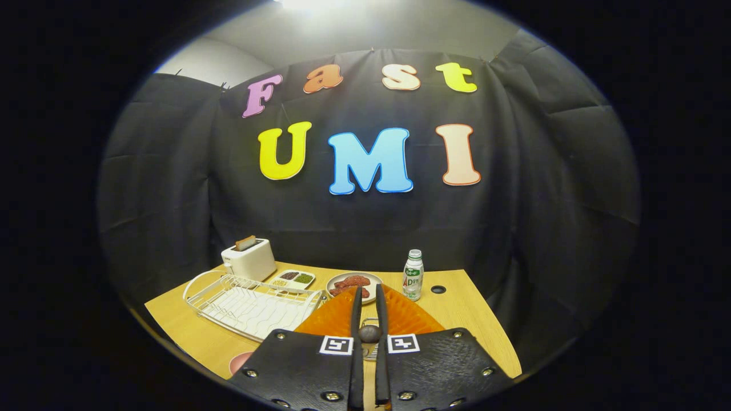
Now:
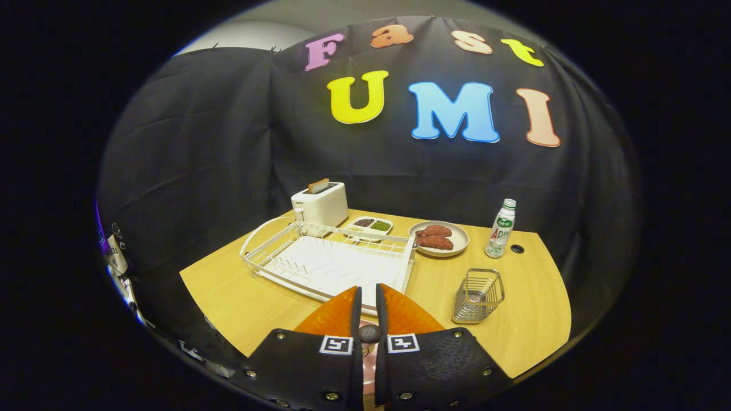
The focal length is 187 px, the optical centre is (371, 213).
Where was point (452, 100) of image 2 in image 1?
[368, 151]
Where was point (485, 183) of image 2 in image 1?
[402, 231]
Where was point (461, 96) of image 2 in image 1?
[377, 146]
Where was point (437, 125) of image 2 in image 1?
[352, 179]
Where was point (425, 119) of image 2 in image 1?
[341, 173]
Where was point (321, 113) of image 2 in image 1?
[251, 167]
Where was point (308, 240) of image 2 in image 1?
[237, 290]
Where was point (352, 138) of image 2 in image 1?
[278, 194]
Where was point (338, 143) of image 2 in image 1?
[265, 198]
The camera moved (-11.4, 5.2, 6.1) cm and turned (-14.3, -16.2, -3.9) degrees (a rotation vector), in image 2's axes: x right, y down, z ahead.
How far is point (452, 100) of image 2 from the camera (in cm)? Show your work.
In image 1: (368, 151)
Lens distortion: too large to triangulate
Depth ~ 55.8 cm
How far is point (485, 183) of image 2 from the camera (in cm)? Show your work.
In image 1: (402, 231)
Lens distortion: too large to triangulate
Depth ~ 63.2 cm
